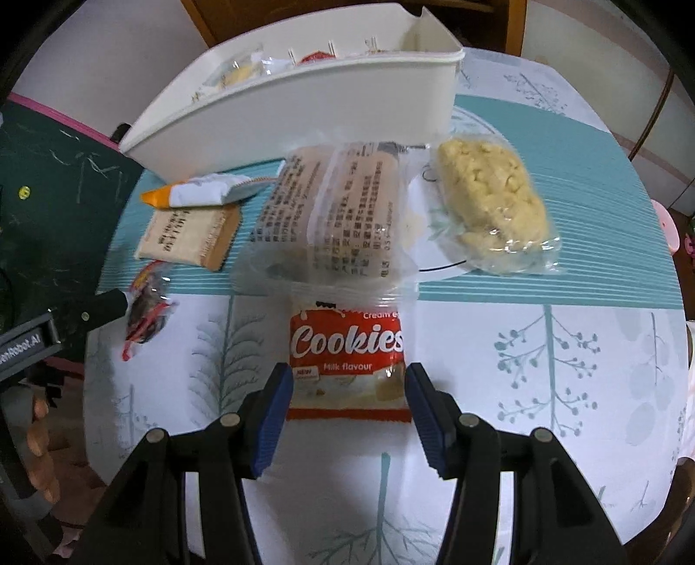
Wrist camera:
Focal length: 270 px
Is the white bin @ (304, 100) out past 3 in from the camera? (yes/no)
yes
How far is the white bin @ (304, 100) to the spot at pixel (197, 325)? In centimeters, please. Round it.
17 cm
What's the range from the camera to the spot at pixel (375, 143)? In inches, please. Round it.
5 in
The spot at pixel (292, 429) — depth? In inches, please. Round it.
5 in
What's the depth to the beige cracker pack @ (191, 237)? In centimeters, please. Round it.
18 cm
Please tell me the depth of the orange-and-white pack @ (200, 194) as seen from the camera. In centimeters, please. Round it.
17 cm
